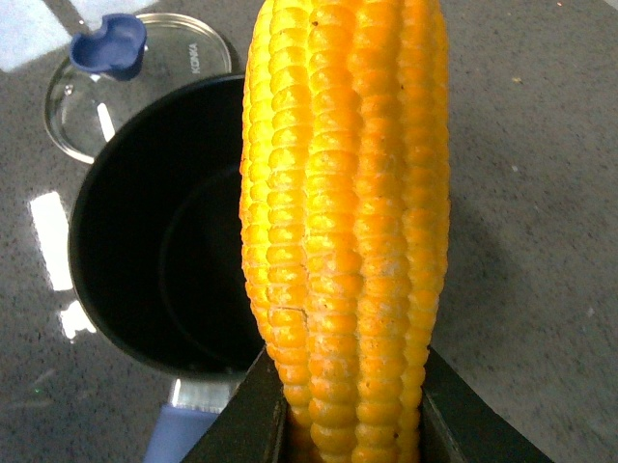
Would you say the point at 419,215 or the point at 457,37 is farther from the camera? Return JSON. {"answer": "point at 457,37"}
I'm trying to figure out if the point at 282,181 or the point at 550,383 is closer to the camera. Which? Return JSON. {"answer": "point at 282,181"}
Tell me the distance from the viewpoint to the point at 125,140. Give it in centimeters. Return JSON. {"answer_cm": 21.8}
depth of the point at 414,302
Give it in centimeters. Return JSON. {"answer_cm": 6.9}
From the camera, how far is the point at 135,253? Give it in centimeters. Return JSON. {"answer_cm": 24.8}
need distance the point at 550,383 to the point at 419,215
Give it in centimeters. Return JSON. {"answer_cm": 22.5}
